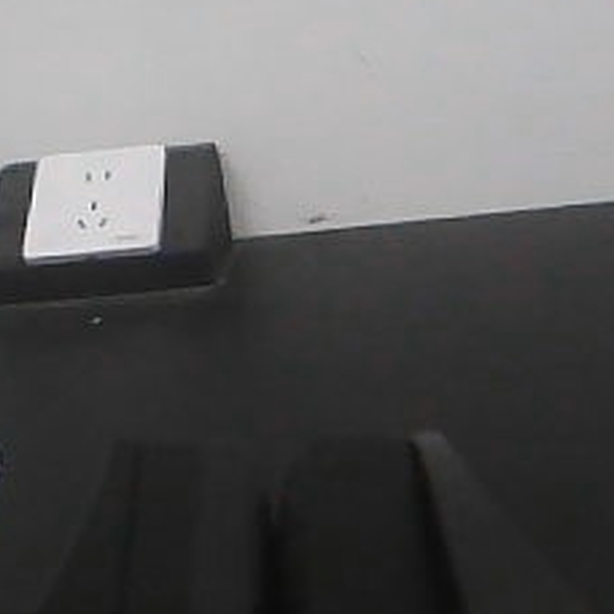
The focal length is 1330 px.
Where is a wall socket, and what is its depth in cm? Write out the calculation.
Location: (98, 203)
Opposite edges: (31, 210), (163, 197)
Apparent span = √((163 - 31)² + (210 - 197)²) = 133 px
Actual span ≈ 8.4 cm
Depth = focal length × actual span / apparent span = 1330 × 8.4 / 133 = 84.0 cm
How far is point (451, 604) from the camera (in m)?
0.092
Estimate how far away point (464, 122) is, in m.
0.863
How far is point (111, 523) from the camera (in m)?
0.102
